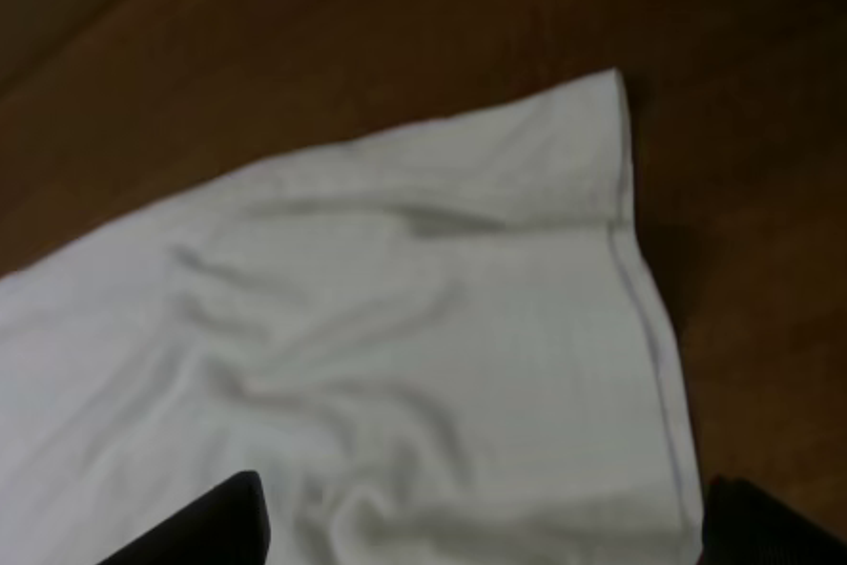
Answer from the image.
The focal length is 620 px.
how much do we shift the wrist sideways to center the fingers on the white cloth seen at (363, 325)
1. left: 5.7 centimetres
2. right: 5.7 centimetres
1

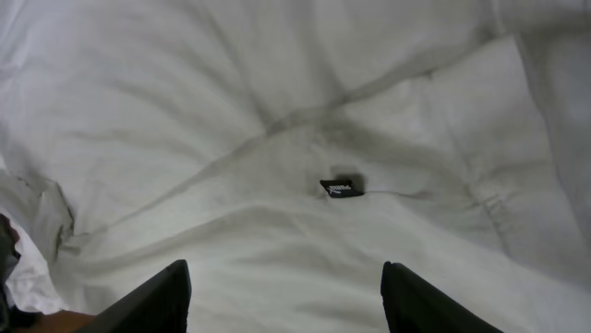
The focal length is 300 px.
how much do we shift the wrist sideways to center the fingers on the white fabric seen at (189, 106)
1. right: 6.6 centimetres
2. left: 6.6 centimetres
2

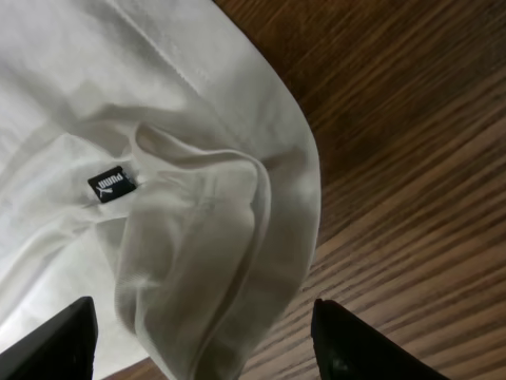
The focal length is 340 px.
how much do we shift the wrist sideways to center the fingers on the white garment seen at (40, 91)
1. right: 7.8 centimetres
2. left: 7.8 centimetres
2

